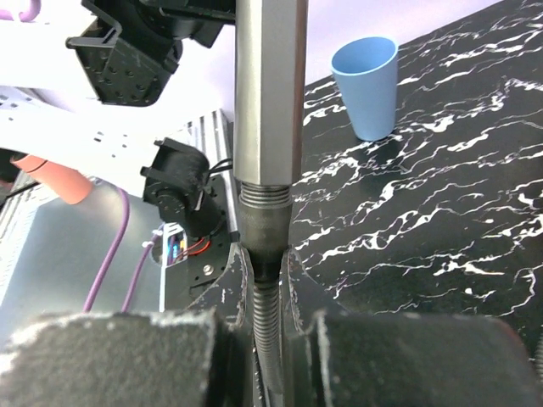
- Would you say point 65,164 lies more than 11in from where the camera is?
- Yes
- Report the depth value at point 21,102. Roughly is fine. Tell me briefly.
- 14in from the camera.
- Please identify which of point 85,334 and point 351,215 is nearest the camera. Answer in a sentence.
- The nearer one is point 85,334.
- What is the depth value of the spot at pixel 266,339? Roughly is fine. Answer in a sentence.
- The camera is 6in from the spot at pixel 266,339.
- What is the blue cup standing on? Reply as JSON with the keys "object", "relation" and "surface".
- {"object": "blue cup", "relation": "on", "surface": "black marble-patterned surface with white veins"}
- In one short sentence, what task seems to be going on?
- A gripper seems to be holding or handling a metal tool-like object with a hexagonal body and a ridged lower part.
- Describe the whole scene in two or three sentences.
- A dark gripper in the foreground is around a metal object with a hexagonal upper body and a ridged, threaded-looking lower part. Behind it, a blue cup stands on a black surface with white marble-like veins. On the left are black mechanical parts, purple cables, other wires and an orange-pink cylindrical object near a pale frame.
